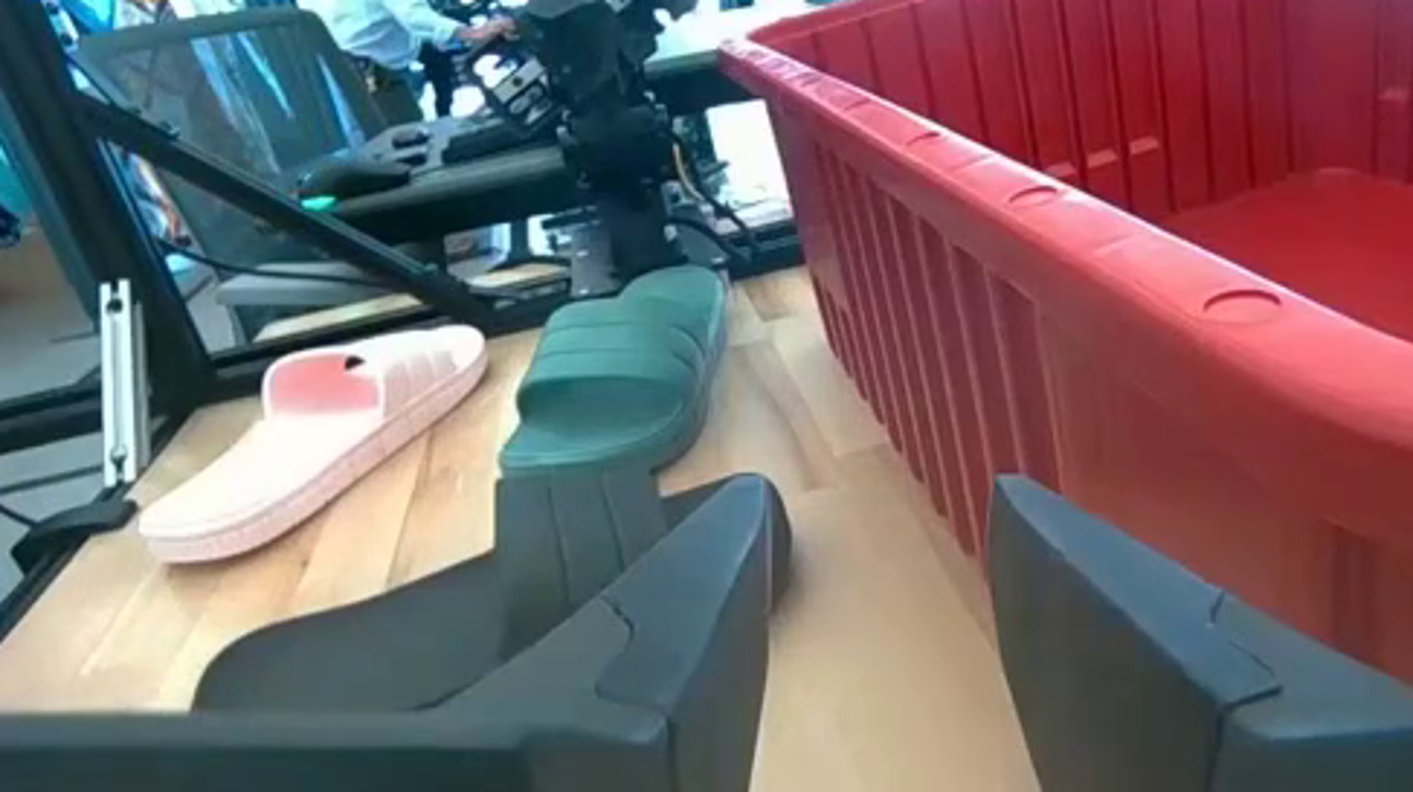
[INFO] the pale pink slide at pixel <355, 396> end-to-end length: 8.6 inches
[INFO] the pale pink slide at pixel <355, 396> range from camera: 23.0 inches
